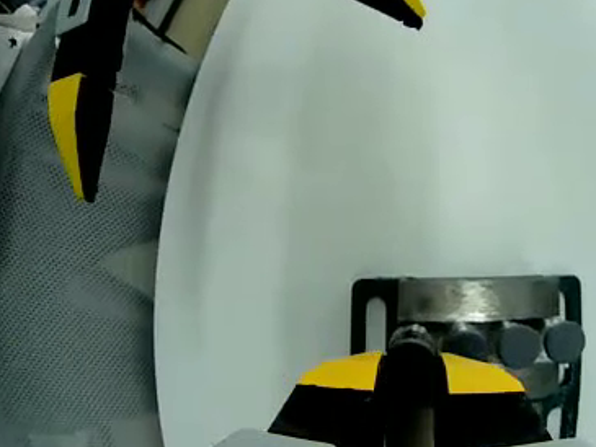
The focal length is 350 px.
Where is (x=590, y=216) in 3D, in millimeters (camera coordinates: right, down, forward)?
(182, -1, 162)

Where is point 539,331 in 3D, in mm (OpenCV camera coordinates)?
(101, 51, 119)

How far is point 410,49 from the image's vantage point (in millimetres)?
230

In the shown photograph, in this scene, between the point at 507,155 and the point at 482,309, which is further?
the point at 507,155

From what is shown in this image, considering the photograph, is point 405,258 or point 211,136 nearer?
point 405,258

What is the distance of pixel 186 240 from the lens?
0.846 feet

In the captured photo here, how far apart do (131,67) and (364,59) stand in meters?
0.208

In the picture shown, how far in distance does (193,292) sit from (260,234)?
0.070m

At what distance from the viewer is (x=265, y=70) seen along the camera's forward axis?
0.271 meters

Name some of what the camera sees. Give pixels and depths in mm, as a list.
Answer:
- dark stopper [409, 348]: 117 mm

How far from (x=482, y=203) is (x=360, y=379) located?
15.1cm

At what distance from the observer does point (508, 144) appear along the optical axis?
19.1 cm

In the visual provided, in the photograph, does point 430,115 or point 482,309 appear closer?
point 482,309

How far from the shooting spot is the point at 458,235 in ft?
0.629

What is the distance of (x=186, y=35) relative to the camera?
4.579 feet

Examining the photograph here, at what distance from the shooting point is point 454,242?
0.628 feet

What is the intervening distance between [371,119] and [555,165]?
0.431 feet

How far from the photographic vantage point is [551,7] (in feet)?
0.646
